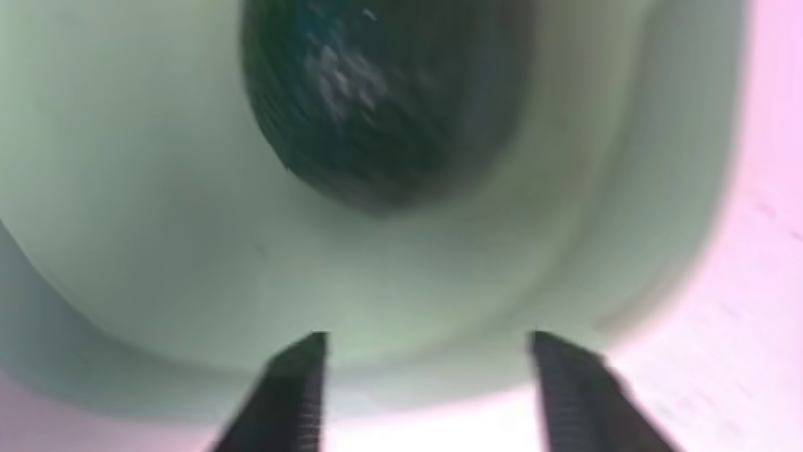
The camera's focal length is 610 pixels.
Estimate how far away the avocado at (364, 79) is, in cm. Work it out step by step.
True size ≈ 6.4 cm
Endpoints: (245, 79), (523, 79)
Apparent size = 523 - 245 = 278 px
Depth = focal length × true size / apparent size = 610 × 6.4 / 278 = 14.0 cm
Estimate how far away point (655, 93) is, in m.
0.14
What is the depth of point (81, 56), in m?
0.14
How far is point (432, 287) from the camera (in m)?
0.15
